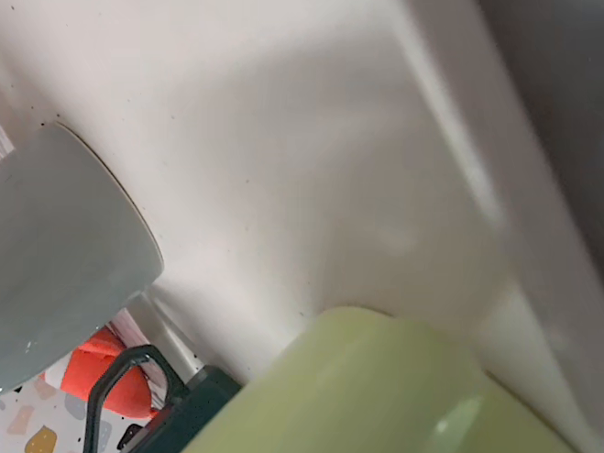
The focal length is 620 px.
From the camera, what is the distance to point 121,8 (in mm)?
131

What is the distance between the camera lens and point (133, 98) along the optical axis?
0.530 feet

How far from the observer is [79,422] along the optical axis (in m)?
0.806

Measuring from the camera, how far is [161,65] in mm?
134

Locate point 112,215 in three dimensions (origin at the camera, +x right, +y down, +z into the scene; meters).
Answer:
(-0.073, -0.004, 0.226)

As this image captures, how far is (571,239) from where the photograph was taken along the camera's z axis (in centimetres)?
7.7

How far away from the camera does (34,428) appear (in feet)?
2.532

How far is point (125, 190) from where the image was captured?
22.6 centimetres

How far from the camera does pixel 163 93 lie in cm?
14.5

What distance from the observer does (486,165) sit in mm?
69
